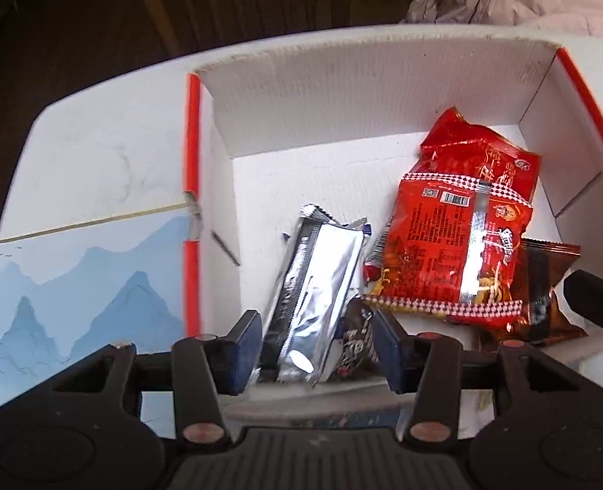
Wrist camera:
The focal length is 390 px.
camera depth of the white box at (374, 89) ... 268mm
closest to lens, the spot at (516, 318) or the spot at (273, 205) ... The spot at (516, 318)
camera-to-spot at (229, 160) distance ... 318mm
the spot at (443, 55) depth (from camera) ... 238mm
